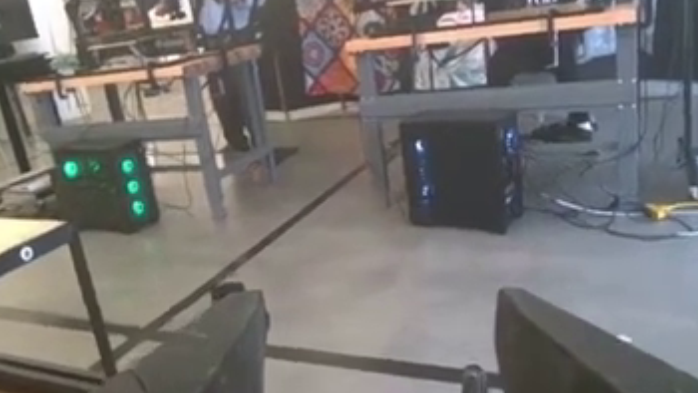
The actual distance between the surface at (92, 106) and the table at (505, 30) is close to 2.3 meters.
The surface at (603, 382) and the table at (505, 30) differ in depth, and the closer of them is the surface at (603, 382).
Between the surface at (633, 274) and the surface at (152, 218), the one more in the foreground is the surface at (633, 274).
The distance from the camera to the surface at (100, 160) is 3.4 meters.
